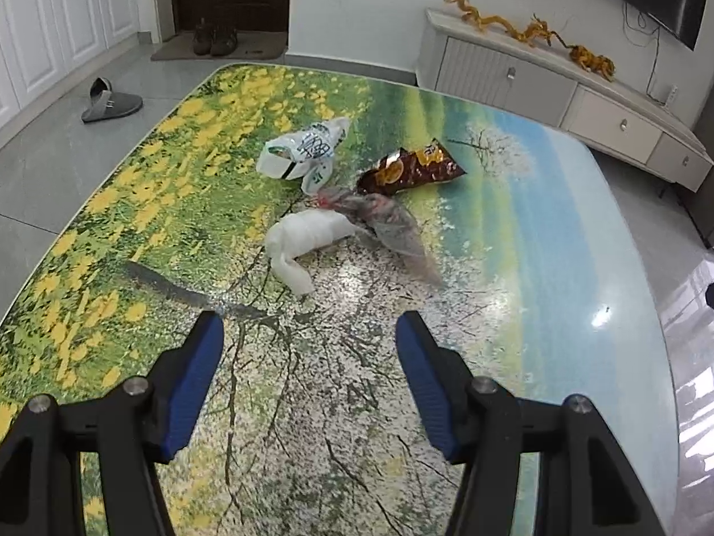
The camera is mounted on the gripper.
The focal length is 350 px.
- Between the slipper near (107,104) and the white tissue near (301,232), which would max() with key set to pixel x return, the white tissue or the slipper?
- the white tissue
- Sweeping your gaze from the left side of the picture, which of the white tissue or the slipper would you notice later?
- the white tissue
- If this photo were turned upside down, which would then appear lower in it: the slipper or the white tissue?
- the slipper
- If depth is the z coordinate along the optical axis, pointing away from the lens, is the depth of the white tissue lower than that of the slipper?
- yes
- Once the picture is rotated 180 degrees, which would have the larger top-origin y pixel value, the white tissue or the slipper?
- the slipper
